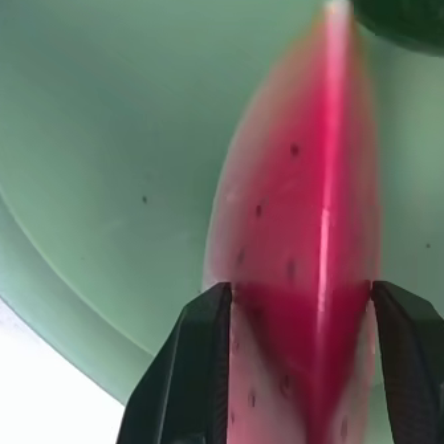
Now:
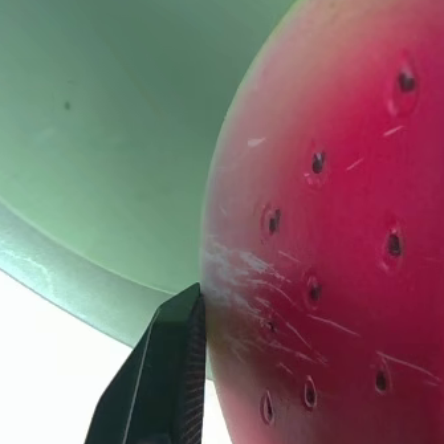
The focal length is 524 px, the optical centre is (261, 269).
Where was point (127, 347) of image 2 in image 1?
hidden
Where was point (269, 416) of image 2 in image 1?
out of view
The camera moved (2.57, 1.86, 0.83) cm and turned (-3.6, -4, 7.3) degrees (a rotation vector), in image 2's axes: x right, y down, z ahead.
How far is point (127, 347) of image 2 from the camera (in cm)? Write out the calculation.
Match in image 1: hidden, so can't triangulate
Estimated depth ≈ 16.6 cm
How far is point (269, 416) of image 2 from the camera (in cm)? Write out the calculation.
Match in image 1: out of view, so can't triangulate
Estimated depth ≈ 11.1 cm
